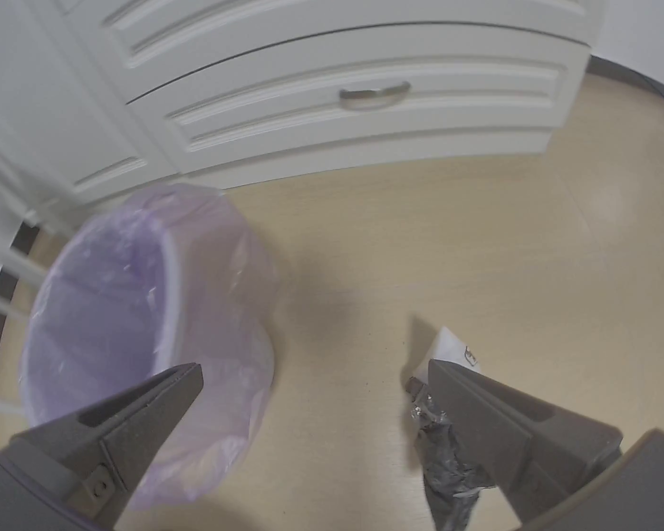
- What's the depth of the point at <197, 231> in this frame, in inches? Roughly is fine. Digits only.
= 7
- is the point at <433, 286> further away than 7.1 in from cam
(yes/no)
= yes
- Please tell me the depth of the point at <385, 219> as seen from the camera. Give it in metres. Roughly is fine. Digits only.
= 0.42
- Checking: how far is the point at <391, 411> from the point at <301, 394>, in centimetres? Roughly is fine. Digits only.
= 12
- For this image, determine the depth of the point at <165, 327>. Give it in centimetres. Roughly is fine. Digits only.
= 12
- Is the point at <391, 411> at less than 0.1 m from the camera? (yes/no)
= no
